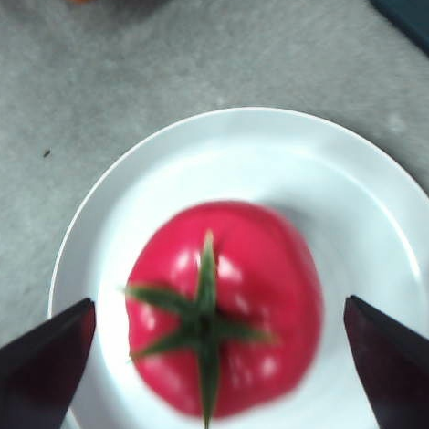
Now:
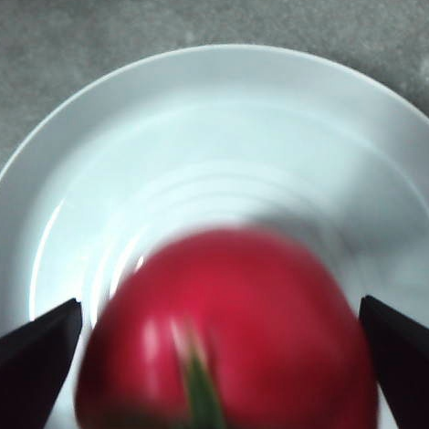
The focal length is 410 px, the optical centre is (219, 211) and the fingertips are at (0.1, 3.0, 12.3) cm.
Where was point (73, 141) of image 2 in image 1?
[136, 176]
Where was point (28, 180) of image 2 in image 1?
[103, 203]
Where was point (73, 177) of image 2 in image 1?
[133, 202]
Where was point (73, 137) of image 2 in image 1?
[136, 172]
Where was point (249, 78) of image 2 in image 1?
[262, 130]
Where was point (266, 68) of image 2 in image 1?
[275, 123]
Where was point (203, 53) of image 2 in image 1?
[229, 113]
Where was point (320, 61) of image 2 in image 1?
[314, 118]
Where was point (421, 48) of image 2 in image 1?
[389, 107]
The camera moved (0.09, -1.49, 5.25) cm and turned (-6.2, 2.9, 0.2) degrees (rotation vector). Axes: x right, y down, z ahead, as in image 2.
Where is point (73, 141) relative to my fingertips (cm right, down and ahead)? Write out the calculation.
Match in image 1: (136, 176)
Lens distortion: small
Corrected for the turn = (136, 176) rotated by (6.2, -2.9, -0.2) degrees = (112, 130)
Shift in x = 112 - 73 = 39 px
Pixels from centre = 112 - 219 = -107 px
Depth = (focal length × move right - pixels from centre × move ahead) / shift = (410 × 0.09 - (-107) × 5.25) / 39 = (36.9 - (-561.75)) / 39 = 598.65 / 39 = 15.3 cm
Right of the camera = (x - centre x) × depth / focal length = (73 - 219) × 15.3 / 410 = -5.4 cm
Down from the camera = (y - centre y) × depth / focal length = (141 - 211) × 15.3 / 410 = -2.6 cm
From the fingertips = (right, down, depth) - fingertips = (-5.4, -2.6, 15.3) - (0.1, 3.0, 12.3) = (-5.5, -5.6, 3.0) cm
If I closed now, would that point be between the fingertips? no
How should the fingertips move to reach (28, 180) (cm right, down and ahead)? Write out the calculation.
Match in image 1: (103, 203)
Lens distortion: small
Corrected for the turn = (103, 203) rotated by (6.2, -2.9, -0.2) degrees = (79, 158)
Shift in x = 79 - 28 = 51 px
Pixels from centre = 79 - 219 = -140 px
Depth = (focal length × move right - pixels from centre × move ahead) / shift = (410 × 0.09 - (-140) × 5.25) / 51 = (36.9 - (-735)) / 51 = 771.9 / 51 = 15.1 cm
Right of the camera = (x - centre x) × depth / focal length = (28 - 219) × 15.1 / 410 = -7.0 cm
Down from the camera = (y - centre y) × depth / focal length = (180 - 211) × 15.1 / 410 = -1.1 cm
From the fingertips = (right, down, depth) - fingertips = (-7.0, -1.1, 15.1) - (0.1, 3.0, 12.3) = (-7.1, -4.1, 2.8) cm
If I closed now, would that point be between the fingertips? no
